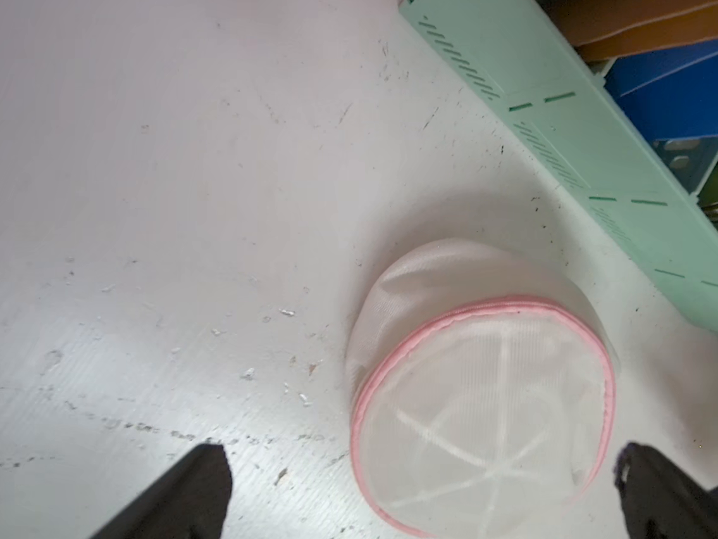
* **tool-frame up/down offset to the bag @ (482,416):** down: 0.093 metres
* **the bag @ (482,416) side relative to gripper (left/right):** right
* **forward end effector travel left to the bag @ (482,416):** 0.094 metres
